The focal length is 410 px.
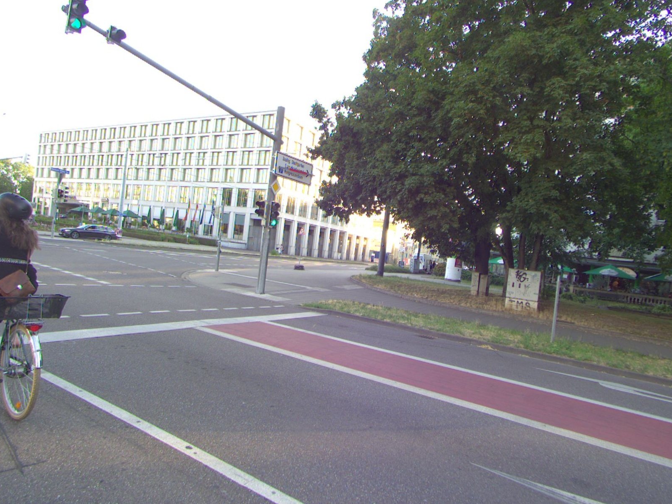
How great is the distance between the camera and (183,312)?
8.96 metres

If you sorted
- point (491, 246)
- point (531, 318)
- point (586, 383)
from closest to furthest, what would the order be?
point (586, 383)
point (531, 318)
point (491, 246)

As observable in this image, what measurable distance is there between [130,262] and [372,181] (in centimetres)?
1235

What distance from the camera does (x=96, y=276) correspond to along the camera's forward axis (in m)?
13.5

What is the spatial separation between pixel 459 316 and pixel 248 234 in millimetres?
59821

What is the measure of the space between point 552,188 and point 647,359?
4.86m

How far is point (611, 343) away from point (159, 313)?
12.1 m

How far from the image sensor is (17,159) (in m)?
31.2

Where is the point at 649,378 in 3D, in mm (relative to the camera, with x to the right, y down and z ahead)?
(6183, 2405, 8144)

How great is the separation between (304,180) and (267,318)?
689 cm

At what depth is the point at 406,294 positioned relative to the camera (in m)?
18.1

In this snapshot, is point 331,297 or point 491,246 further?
point 491,246

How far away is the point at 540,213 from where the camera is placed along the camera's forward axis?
12.6m

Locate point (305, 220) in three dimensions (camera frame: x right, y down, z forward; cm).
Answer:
(-577, -573, 7780)

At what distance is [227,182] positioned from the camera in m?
74.5

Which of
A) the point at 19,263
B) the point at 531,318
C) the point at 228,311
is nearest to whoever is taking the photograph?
the point at 19,263

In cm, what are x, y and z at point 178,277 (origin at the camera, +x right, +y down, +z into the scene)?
(-656, 102, 1719)

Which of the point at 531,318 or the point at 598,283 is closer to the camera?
the point at 531,318

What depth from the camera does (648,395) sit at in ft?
22.7

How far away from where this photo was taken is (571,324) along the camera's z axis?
45.7ft

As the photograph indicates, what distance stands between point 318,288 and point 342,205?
12.9 ft

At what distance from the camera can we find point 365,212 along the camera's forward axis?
21473mm

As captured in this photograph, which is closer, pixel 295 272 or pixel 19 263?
pixel 19 263
